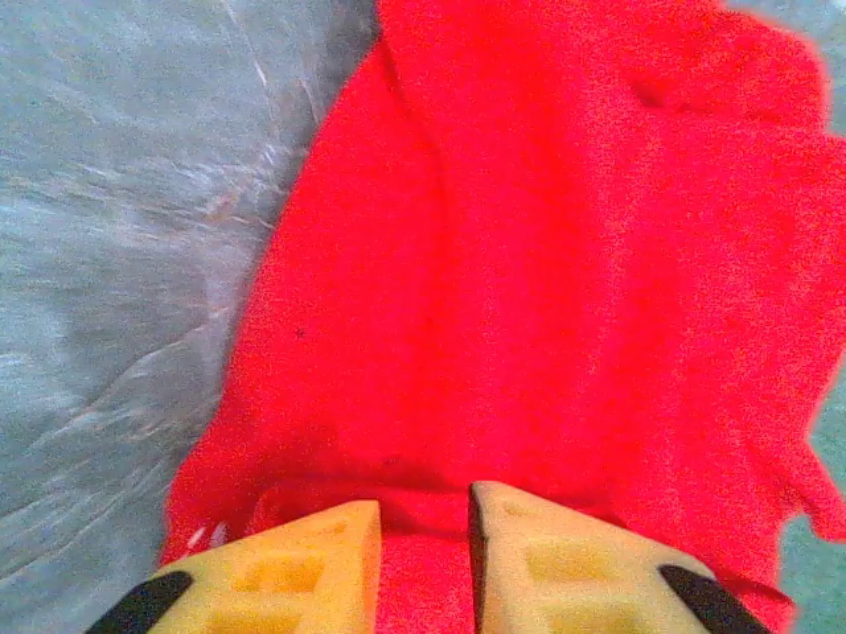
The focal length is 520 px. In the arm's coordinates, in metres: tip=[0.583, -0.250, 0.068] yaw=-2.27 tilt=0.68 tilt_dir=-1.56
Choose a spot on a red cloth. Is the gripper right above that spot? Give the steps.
Red cloth: pixel (553, 270)
Where the gripper would land: (360, 470)
Error right in the picture ≈ 0.049 m
Error up in the picture ≈ 0.045 m
Picture right, in the arm's axes = (cos(yaw), sin(yaw)) = (cos(-2.27), sin(-2.27)) = (-0.644, -0.765)
Picture up, in the arm's axes = (-sin(yaw), cos(yaw)) = (0.765, -0.644)
Move = error right × picture right + error up × picture up = 0.049 × (-0.644, -0.765) + 0.045 × (0.765, -0.644) = (0.003, -0.066) m
Goal = tip + move = (0.583, -0.250) + (0.003, -0.066) = (0.586, -0.316) m
Distance to move = √(0.003² + (-0.066)²) = 0.066 m
Lined up (within 0.02 m)? 0.066 ≥ 0.02, so no
